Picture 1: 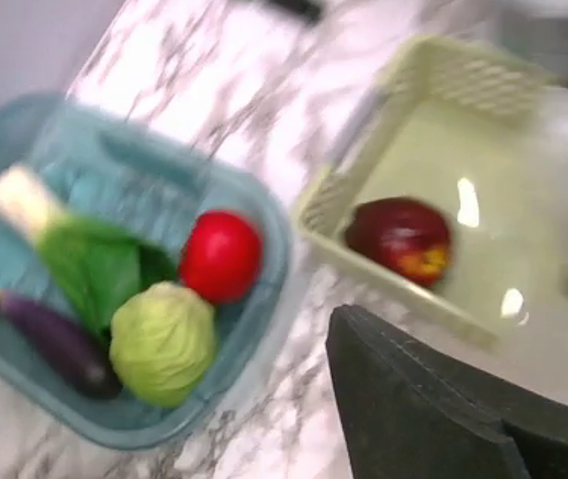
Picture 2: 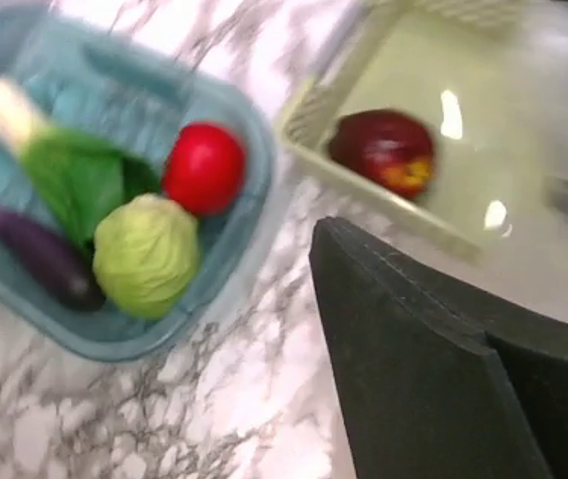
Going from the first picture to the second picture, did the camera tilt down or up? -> Down.
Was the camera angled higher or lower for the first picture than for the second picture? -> Higher.
